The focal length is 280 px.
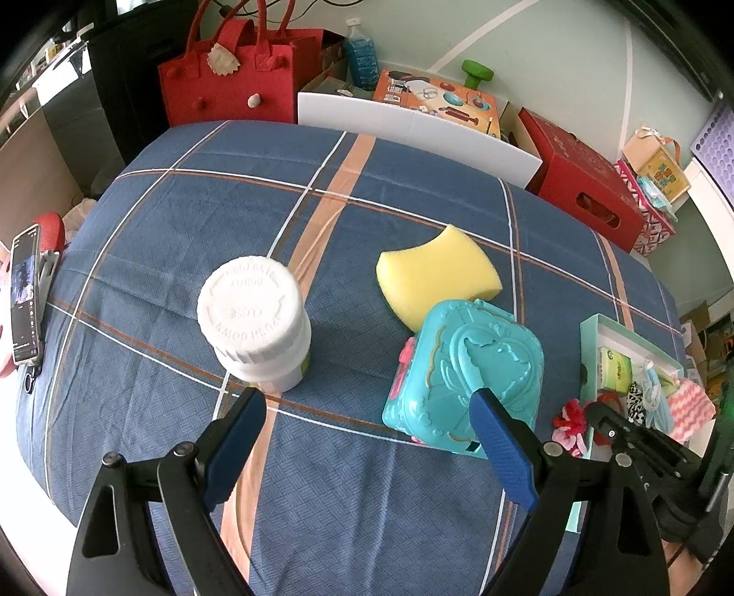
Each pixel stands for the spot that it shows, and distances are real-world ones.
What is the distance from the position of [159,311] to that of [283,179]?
0.617 feet

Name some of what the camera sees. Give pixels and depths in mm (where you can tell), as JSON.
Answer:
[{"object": "white board", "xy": [413, 128], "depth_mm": 353}, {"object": "blue plaid cloth", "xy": [229, 206], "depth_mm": 252}, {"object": "teal toy case", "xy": [463, 376], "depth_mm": 129}, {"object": "phone", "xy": [25, 307]}, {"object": "red felt bag", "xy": [229, 78]}, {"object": "yellow sponge", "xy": [438, 274], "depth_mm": 215}]

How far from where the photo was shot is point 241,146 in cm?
29.8

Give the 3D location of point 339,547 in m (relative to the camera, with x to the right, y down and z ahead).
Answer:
(-0.019, 0.165, 0.150)

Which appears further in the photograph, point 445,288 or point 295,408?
point 445,288

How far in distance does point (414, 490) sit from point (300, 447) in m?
0.09

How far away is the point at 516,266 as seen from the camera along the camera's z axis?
27.5 cm

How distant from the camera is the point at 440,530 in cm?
16.3

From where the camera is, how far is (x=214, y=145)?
0.973ft

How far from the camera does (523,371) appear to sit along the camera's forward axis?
0.14m

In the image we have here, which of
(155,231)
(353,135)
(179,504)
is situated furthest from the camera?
(353,135)

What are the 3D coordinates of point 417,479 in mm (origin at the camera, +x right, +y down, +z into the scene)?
(38, 119, 179)

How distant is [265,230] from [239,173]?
4.05 inches

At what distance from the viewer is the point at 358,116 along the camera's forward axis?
1.150ft

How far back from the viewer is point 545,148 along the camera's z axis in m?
0.39

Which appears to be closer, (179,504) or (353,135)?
(179,504)

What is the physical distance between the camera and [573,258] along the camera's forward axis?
0.30m

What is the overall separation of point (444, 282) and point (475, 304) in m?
0.07
